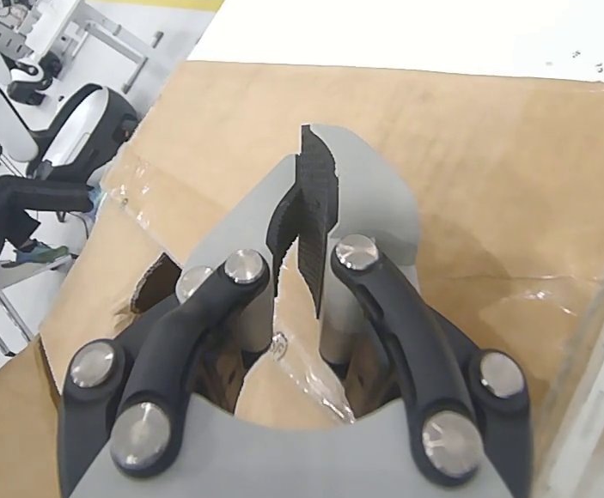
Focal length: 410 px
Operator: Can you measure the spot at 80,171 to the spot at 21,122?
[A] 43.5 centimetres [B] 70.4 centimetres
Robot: A
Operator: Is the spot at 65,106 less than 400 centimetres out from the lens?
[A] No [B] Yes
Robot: B
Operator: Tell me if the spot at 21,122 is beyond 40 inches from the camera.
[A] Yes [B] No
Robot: A
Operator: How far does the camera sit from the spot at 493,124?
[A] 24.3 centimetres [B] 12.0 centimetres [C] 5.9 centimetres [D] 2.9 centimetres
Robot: B
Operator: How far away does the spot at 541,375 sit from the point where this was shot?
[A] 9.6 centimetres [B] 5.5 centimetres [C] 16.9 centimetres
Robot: A
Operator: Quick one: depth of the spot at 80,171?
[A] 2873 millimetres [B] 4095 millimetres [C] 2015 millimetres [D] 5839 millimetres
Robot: C
